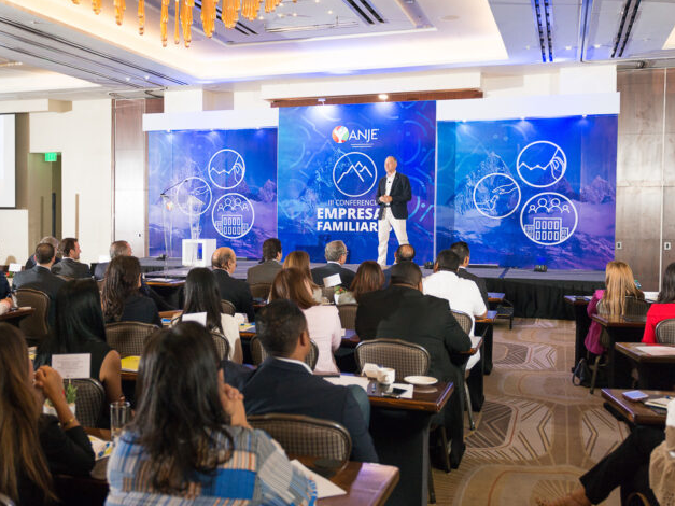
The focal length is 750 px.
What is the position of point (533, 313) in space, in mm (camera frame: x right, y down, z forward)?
(2697, 842, 10662)

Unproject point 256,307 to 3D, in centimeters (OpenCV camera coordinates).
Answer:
(-73, 49, 667)

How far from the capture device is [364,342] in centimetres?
422

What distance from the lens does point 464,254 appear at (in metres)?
7.70

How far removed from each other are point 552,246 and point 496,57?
302cm

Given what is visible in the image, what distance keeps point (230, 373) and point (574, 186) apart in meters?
9.74

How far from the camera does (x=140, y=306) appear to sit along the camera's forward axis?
474cm

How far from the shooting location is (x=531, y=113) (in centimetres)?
1146

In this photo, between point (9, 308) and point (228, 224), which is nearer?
point (9, 308)

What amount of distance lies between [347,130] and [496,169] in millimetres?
2503

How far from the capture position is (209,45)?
1172 centimetres

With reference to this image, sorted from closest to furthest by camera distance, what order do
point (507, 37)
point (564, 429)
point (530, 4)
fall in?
point (564, 429) → point (530, 4) → point (507, 37)

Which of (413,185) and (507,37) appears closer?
(507,37)

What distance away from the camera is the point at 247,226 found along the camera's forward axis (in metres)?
13.5

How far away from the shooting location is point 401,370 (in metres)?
4.16

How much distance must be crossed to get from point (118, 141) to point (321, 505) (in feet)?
44.1

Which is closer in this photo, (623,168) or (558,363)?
(558,363)

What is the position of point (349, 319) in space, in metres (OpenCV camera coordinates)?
(0.09, 0.51, 5.85)

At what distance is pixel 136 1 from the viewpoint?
9.25 m

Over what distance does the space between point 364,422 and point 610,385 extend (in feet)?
12.9

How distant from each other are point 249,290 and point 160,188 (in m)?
8.70

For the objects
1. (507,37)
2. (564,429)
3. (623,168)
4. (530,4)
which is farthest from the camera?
(623,168)

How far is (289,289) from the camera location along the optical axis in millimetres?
4404
